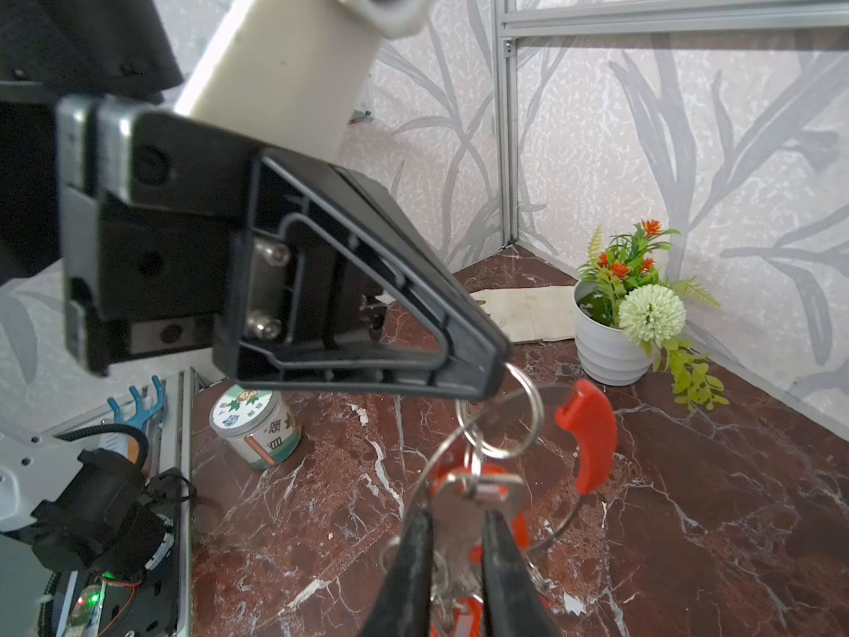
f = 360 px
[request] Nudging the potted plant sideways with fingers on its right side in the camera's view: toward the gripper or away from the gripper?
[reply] Toward the gripper.
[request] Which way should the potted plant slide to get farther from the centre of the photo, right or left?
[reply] Right.
